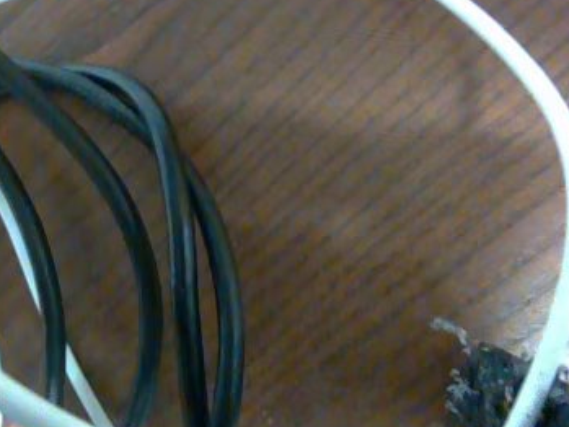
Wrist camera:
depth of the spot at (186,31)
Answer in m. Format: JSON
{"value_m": 0.110}
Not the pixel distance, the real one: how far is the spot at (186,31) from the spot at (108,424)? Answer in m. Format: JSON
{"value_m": 0.087}
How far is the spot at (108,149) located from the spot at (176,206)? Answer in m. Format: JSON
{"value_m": 0.026}
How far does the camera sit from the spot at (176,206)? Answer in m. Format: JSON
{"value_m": 0.097}
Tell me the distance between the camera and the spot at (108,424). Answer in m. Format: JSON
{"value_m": 0.111}
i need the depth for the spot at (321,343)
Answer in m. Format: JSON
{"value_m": 0.107}
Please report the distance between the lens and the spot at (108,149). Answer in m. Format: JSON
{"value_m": 0.111}
